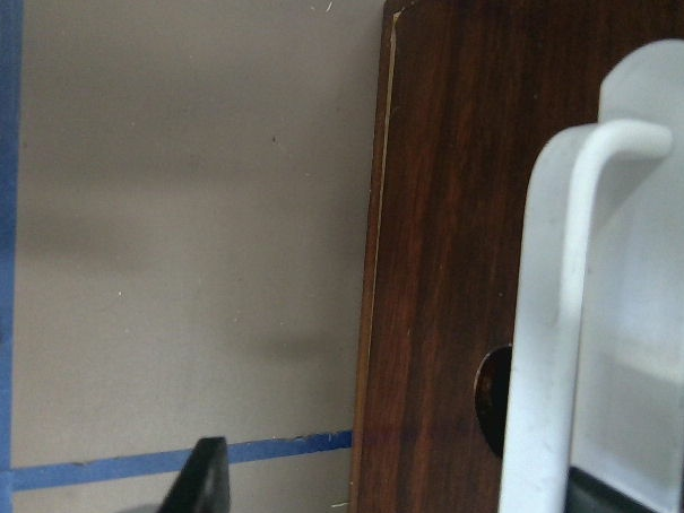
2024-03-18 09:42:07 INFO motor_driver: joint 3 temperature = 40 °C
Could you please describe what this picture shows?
A white plastic object with a raised bar sits over a dark brown wooden piece with a dark round opening, beside a plain greyish-tan surface marked with blue tape.
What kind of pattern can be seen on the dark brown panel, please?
Streaky wood grain
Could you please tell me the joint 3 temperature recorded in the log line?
40 °C
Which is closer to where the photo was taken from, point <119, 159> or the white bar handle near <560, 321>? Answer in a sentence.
That would be the white bar handle near <560, 321>.
